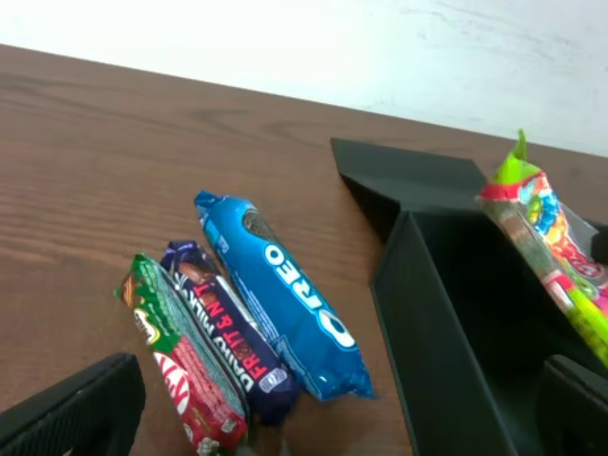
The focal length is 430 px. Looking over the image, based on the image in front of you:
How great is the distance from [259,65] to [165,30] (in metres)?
0.121

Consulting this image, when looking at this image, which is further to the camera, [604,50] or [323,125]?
[604,50]

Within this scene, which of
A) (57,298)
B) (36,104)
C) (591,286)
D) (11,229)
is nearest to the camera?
(591,286)

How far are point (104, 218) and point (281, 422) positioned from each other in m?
0.212

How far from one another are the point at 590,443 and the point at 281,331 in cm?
18.0

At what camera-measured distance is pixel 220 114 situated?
520 millimetres

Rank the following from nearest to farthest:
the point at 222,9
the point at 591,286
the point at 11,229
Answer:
the point at 591,286 < the point at 11,229 < the point at 222,9

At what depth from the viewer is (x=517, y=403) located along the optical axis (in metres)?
0.280

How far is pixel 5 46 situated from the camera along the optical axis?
1.759ft

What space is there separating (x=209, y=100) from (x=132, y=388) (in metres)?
0.492

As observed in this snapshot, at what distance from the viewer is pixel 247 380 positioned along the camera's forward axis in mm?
232

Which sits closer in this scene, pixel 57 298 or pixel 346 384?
pixel 346 384

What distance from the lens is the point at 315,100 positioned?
61.5 cm

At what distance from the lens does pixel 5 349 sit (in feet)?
0.817

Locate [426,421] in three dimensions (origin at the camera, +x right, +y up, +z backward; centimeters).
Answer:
(7.1, -11.1, -24.1)

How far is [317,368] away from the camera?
0.224 metres

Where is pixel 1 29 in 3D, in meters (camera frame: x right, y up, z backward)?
(-0.357, 0.236, -0.531)

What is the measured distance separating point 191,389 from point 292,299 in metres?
0.068

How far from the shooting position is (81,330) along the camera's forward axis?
0.267 m

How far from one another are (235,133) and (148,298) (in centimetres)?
27.8

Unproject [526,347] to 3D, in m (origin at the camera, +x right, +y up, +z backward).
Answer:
(0.175, -0.094, -0.323)

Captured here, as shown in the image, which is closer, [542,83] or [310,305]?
[310,305]

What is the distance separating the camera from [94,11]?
1.726 ft
